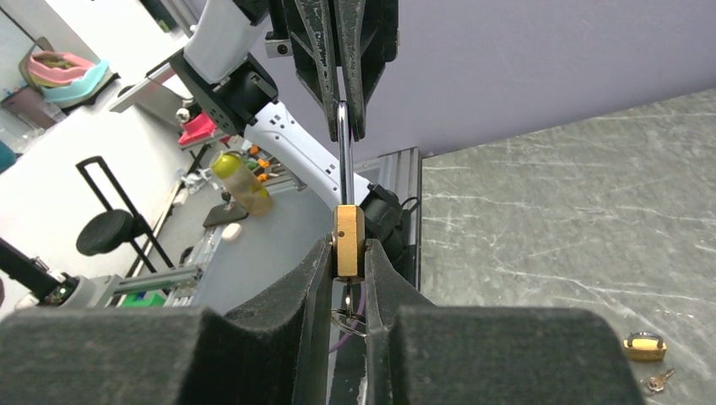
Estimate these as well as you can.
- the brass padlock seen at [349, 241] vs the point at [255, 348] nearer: The point at [255, 348].
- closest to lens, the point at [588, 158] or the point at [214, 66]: The point at [214, 66].
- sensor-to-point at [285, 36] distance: 0.215m.
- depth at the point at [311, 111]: 0.797m.
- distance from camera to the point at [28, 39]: 2.437m.
